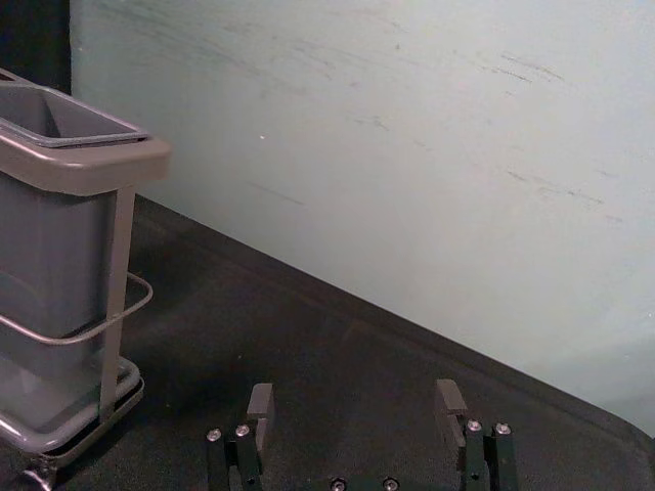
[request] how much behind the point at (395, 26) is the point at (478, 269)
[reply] ~0.091 m
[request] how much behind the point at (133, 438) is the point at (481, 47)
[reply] ~0.352 m
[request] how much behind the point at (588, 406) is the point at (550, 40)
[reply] ~0.181 m
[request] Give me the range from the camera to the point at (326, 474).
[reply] ~0.245 m
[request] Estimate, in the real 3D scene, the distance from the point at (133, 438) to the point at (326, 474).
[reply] ~0.115 m
